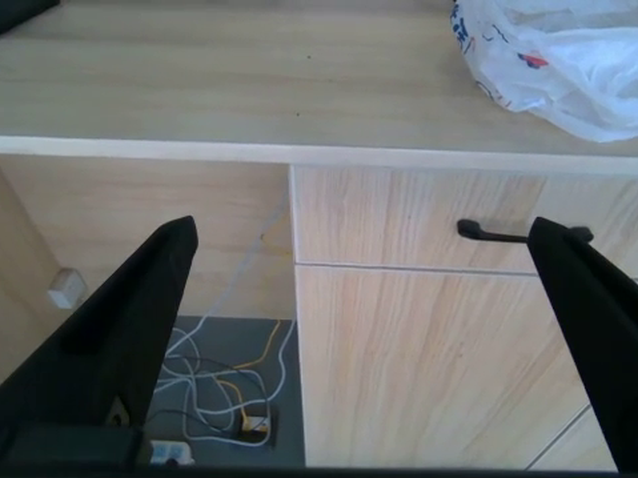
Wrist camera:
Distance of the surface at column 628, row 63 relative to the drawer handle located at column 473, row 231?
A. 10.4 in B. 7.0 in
B
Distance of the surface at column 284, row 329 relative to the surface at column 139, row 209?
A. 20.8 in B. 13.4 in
A
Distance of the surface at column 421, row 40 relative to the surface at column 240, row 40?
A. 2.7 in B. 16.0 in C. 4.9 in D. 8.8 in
D
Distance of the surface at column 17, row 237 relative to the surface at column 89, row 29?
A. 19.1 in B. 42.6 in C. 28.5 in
C
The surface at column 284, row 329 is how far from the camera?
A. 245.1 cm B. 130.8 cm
B
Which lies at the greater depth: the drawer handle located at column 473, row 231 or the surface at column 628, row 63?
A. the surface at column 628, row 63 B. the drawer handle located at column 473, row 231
B
